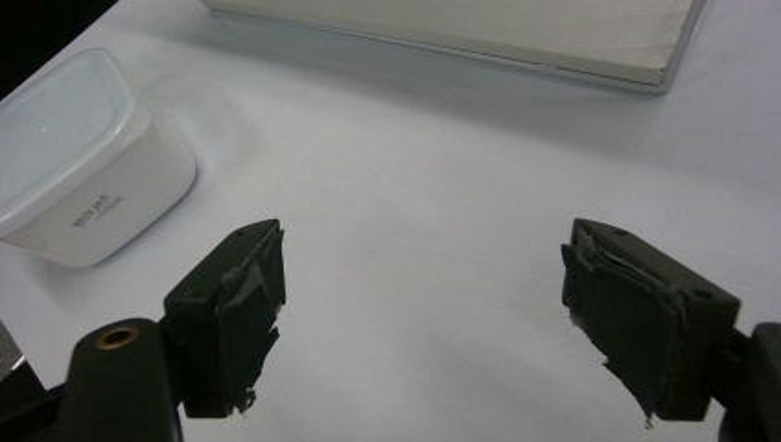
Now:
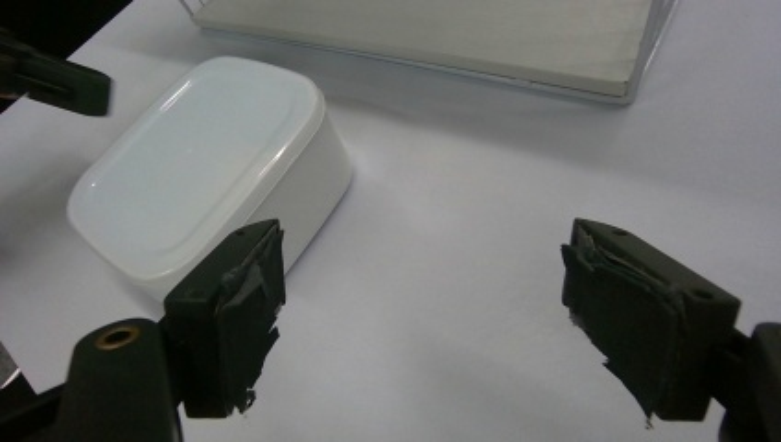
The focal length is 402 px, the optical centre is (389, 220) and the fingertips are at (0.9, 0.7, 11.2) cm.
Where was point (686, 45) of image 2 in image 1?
[728, 29]
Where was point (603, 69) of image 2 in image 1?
[637, 54]
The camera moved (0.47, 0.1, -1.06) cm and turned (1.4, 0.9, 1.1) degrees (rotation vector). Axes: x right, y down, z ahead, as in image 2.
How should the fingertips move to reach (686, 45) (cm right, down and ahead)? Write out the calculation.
Same point in image 1: (728, 29)
Lens distortion: small
Corrected for the turn = (728, 29) rotated by (-1.4, -0.9, -1.1) degrees = (710, 37)
Parallax in x = 710 - 686 = 24 px
Pixels from centre = 710 - 389 = 321 px
Depth = (focal length * move right - pixels from centre * move ahead) / parallax = (402 * 0.47 - 321 * (-1.06)) / 24 = (188.94 - (-340.26)) / 24 = 529.2 / 24 = 22.1 cm
Right of the camera: about 16.5 cm
Down from the camera: about -9.7 cm
From the fingertips = (right, down, depth) - fingertips = (16.5, -9.7, 22.1) - (0.9, 0.7, 11.2) = (15.6, -10.4, 10.9) cm
Between the fingers? no
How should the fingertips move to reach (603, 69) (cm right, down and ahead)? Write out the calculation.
Same point in image 1: (637, 54)
Lens distortion: small
Corrected for the turn = (637, 54) rotated by (-1.4, -0.9, -1.1) degrees = (623, 62)
Parallax in x = 623 - 603 = 20 px
Pixels from centre = 623 - 389 = 234 px
Depth = (focal length * move right - pixels from centre * move ahead) / parallax = (402 * 0.47 - 234 * (-1.06)) / 20 = (188.94 - (-248.04)) / 20 = 436.98 / 20 = 21.8 cm
Right of the camera = (x - centre x) * depth / focal length = (603 - 389) * 21.8 / 402 = 11.6 cm
Down from the camera = (y - centre y) * depth / focal length = (69 - 220) * 21.8 / 402 = -8.2 cm
From the fingertips = (right, down, depth) - fingertips = (11.6, -8.2, 21.8) - (0.9, 0.7, 11.2) = (10.7, -8.9, 10.6) cm
Between the fingers? no
